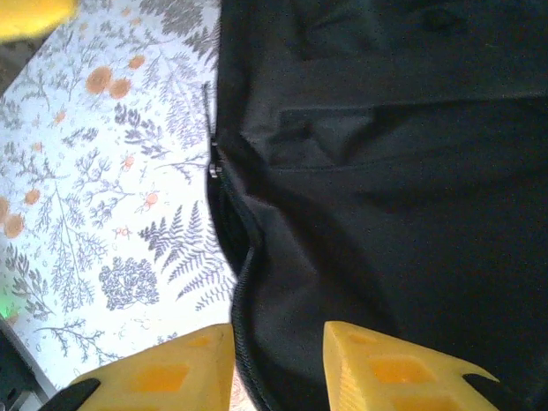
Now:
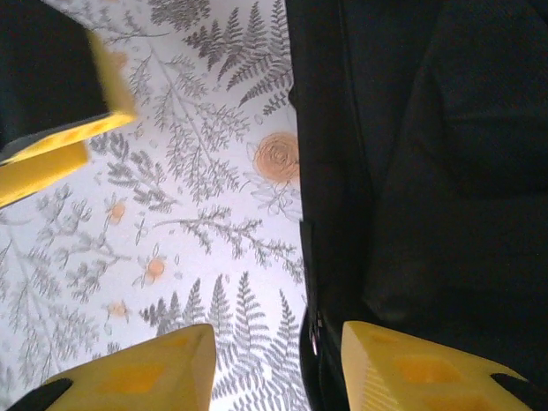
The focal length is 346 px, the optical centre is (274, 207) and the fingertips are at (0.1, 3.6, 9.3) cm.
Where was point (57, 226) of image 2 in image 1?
[87, 176]
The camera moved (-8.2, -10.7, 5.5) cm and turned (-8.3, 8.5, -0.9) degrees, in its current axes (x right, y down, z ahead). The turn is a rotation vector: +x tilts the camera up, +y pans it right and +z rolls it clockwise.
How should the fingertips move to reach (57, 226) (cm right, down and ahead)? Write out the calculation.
Match in image 1: (87, 176)
Lens distortion: small
With the camera's turn undone = (87, 176) rotated by (8.3, -8.5, 0.9) degrees = (9, 115)
Shift in y = 115 - 226 = -111 px
Pixels from centre = 115 - 207 = -92 px
Depth = (focal length * move down - pixels from centre * move ahead) / shift = (346 * (-10.7) - (-92) * 5.5) / (-111) = (-3702.2 - (-506)) / (-111) = -3196.2 / (-111) = 28.8 cm
Right of the camera ~ -18.3 cm
Down from the camera ~ 1.6 cm
Offset = (right, down, depth) - fingertips = (-18.3, 1.6, 28.8) - (0.1, 3.6, 9.3) = (-18.4, -2.0, 19.5) cm
Would the fingertips close on that exact spot? no
